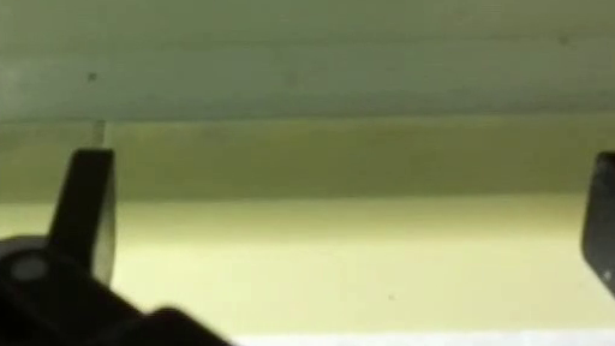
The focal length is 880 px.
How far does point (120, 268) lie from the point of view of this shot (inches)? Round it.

It's 7 in away.

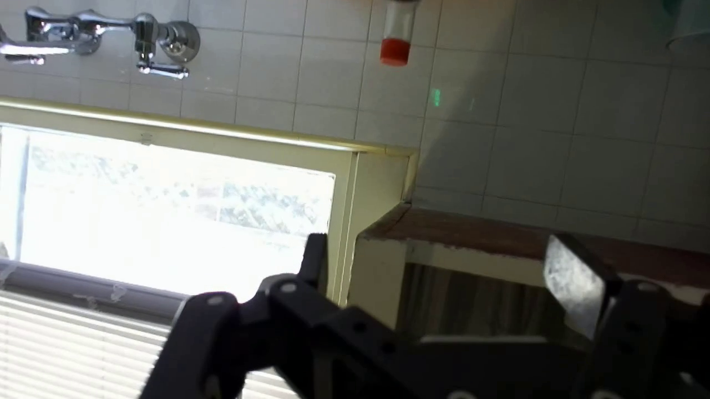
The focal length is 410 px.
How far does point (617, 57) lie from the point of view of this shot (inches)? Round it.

It's 23 in away.

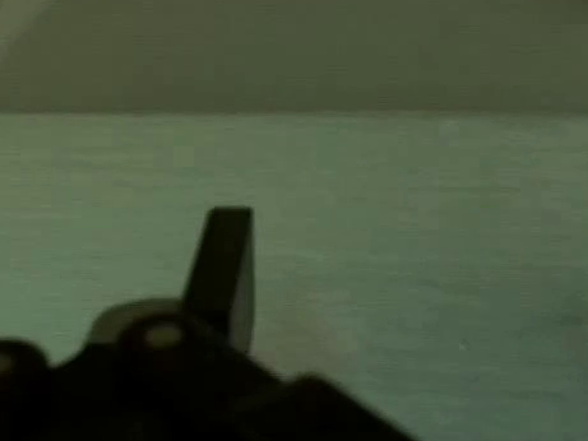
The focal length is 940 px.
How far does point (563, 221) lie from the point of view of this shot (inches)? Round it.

It's 8 in away.

